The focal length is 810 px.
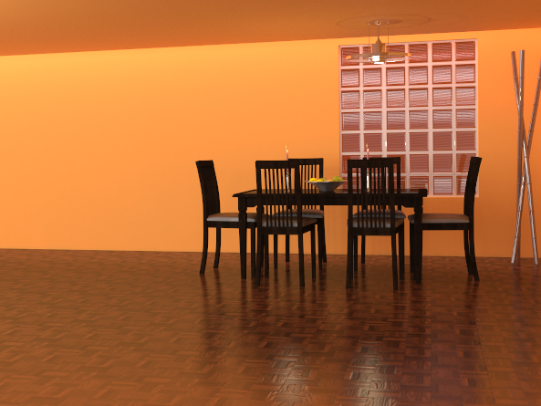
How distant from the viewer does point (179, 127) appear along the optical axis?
694cm

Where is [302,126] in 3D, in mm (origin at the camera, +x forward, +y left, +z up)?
(6735, -263, 638)

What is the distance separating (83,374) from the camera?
3.13m

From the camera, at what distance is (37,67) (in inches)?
282

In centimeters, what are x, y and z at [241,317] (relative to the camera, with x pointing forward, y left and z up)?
(420, 15, -59)

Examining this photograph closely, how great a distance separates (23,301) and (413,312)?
2.22 meters

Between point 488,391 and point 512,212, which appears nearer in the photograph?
point 488,391

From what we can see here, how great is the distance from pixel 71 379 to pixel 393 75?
4.29 meters

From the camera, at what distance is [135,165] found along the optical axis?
23.1 ft

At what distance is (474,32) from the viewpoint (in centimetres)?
643

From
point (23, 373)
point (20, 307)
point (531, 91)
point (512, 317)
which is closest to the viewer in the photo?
point (23, 373)

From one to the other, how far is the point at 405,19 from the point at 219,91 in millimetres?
1990

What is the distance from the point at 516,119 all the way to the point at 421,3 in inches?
77.9

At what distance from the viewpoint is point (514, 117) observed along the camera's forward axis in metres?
6.42

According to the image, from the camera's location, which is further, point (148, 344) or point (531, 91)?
point (531, 91)

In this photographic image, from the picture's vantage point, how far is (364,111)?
6.64 m

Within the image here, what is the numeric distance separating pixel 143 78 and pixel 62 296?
8.84ft

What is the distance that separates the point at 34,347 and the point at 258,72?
3.77 meters

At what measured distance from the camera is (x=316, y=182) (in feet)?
18.2

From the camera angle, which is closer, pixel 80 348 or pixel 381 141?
pixel 80 348

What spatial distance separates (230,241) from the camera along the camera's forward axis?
22.7 feet

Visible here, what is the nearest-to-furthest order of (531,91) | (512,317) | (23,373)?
(23,373) < (512,317) < (531,91)

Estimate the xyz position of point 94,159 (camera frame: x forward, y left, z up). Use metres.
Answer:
(7.11, 1.57, 0.39)
